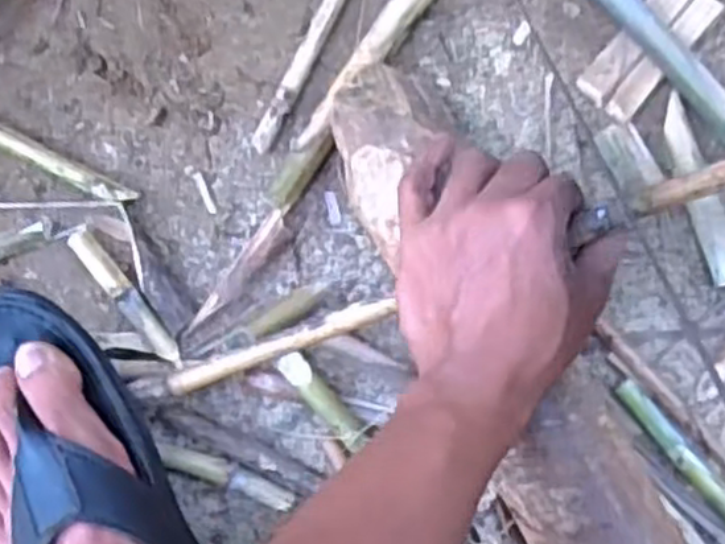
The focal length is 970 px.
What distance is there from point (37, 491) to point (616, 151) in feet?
1.131

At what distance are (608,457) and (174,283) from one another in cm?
25.5

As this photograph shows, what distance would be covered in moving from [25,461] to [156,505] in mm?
70

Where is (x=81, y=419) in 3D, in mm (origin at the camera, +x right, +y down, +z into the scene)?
(-138, 72, 469)

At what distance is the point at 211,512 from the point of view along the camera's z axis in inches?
21.26

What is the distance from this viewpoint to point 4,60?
0.578 metres

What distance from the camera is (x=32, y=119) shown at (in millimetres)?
569

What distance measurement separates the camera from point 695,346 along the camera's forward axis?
514mm

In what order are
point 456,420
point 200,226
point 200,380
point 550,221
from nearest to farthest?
point 456,420 → point 550,221 → point 200,380 → point 200,226

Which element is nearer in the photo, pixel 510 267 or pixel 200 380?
pixel 510 267

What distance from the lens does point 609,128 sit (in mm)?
528

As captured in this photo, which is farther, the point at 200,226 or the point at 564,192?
the point at 200,226

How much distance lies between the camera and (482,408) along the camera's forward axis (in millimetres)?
398

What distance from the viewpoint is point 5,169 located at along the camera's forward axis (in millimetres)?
570

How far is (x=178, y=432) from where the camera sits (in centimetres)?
54.2

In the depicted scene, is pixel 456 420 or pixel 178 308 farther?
pixel 178 308

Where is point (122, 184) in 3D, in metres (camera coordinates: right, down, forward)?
(-0.137, -0.050, 0.553)

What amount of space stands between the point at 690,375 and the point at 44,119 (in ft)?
1.283

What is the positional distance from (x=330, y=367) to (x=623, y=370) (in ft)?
0.519

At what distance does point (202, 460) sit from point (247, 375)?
0.174ft

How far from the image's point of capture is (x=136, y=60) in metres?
0.564

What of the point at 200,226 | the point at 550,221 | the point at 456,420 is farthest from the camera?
the point at 200,226

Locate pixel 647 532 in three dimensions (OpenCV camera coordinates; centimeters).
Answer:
(13.4, 12.2, 45.3)
